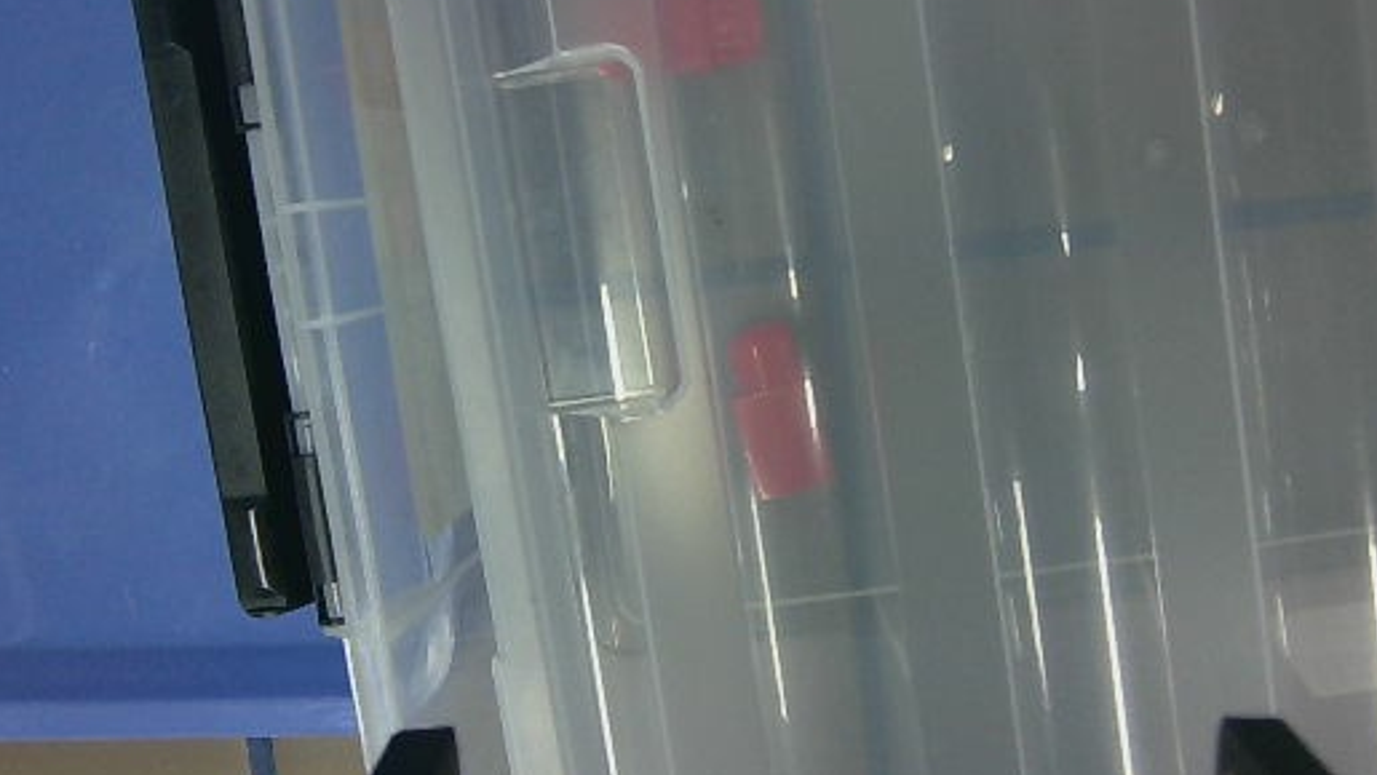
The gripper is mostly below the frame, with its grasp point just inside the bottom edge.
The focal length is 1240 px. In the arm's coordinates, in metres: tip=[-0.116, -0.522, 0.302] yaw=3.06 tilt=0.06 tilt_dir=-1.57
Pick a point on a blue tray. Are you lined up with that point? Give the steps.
Blue tray: pixel (52, 586)
Spot straight below the gripper: (779, 415)
Error right in the image ≈ -0.279 m
Error up in the image ≈ -0.064 m
Image right, in the arm's axes = (cos(yaw), sin(yaw)) = (cos(3.06), sin(3.06)) = (-0.997, 0.082)
Image up, in the arm's axes = (-sin(yaw), cos(yaw)) = (-0.082, -0.997)
Move = error right * image right + error up * image up = -0.279 * (-0.997, 0.082) + (-0.064) * (-0.082, -0.997) = (0.283, 0.041) m
Target = tip + move = (-0.116, -0.522) + (0.283, 0.041) = (0.167, -0.481) m
Distance to move = sqrt(0.283^2 + 0.041^2) = 0.286 m
Lined up (within 0.02 m)? 0.286 >= 0.02, so no
